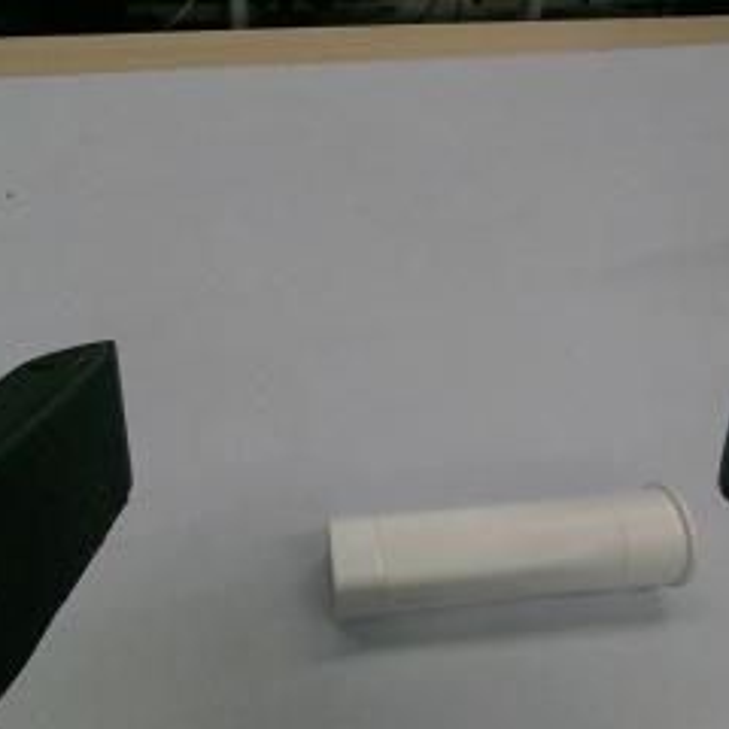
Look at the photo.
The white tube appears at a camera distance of 158 mm.
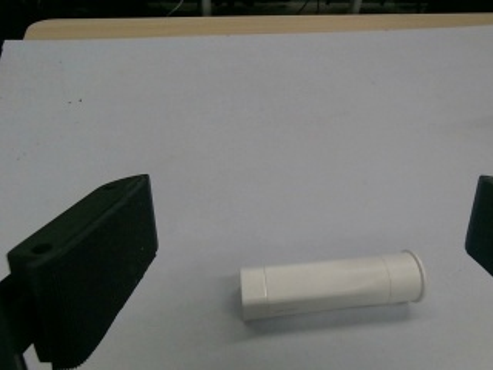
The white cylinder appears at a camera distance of 158 mm.
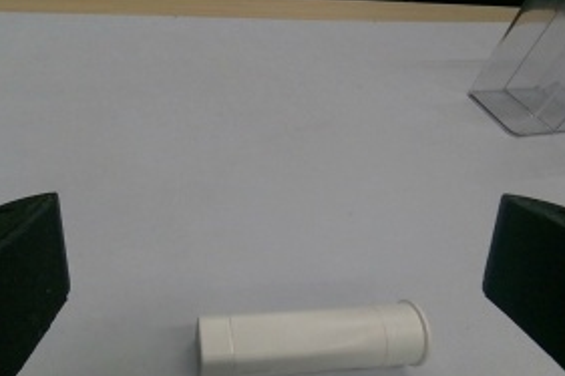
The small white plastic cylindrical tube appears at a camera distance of 164 mm.
